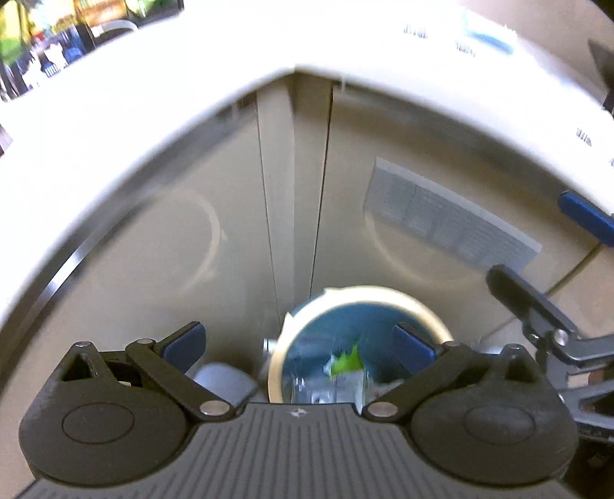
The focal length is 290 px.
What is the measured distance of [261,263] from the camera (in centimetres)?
42.8

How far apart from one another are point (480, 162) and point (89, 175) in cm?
32.1

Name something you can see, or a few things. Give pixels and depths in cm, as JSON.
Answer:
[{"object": "trash bin", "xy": [361, 307], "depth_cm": 45.6}, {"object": "green-and-white wrapper", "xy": [347, 363], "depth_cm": 54.3}, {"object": "white countertop", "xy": [154, 88], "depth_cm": 13.6}]

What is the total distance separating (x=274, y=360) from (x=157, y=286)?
0.204 m

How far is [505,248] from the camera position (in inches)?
11.39

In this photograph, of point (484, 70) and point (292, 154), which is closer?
point (484, 70)

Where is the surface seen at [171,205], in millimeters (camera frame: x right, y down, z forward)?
(-106, -41, 212)

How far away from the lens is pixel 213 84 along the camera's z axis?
0.576ft

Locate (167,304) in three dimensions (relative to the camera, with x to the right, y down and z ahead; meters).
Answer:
(-0.136, 0.049, 0.262)

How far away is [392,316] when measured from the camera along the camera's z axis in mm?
461

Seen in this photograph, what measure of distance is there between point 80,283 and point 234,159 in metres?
0.176

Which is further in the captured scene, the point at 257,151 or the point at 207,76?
the point at 257,151

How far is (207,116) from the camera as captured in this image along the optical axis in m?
0.194

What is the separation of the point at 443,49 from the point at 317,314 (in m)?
0.377

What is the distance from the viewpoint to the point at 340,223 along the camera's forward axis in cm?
42.0

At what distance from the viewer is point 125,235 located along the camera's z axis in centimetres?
17.9

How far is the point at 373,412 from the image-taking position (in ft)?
0.199

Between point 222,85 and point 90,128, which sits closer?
point 90,128
